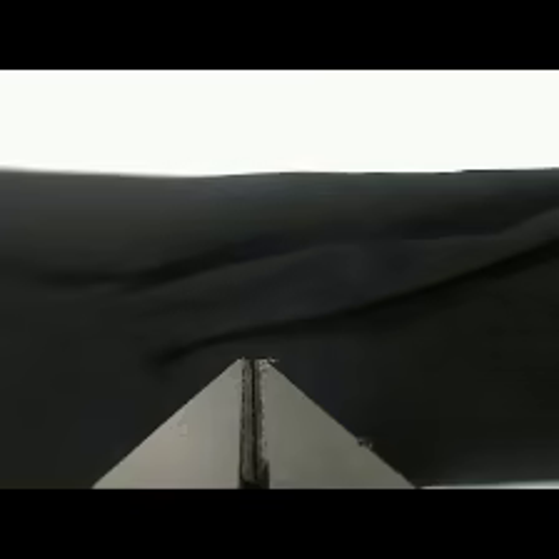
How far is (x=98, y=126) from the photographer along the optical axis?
0.276 metres

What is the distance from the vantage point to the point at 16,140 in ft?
0.862

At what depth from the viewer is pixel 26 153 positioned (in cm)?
26.5
